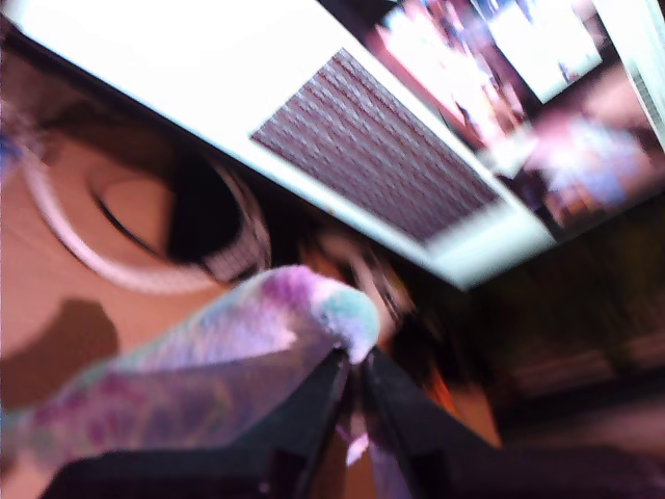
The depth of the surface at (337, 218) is 18.5 inches.
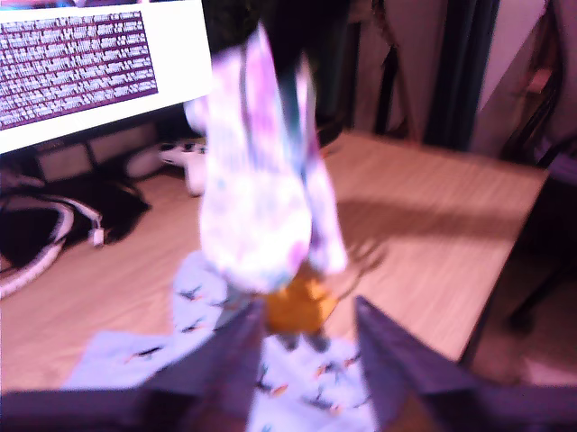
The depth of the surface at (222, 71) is 9.8 inches.
